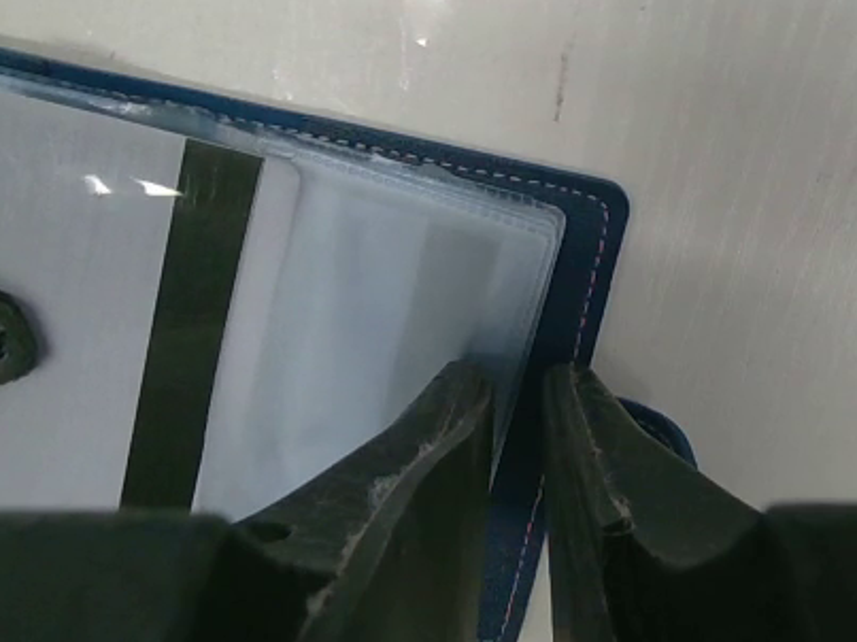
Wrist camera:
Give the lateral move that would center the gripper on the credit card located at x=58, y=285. Left: 8.6 cm
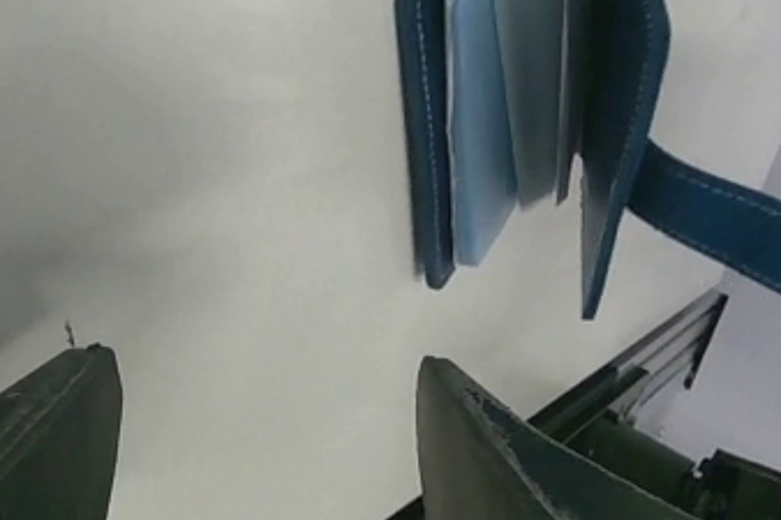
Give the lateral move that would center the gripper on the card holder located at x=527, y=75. Right: 6.7 cm
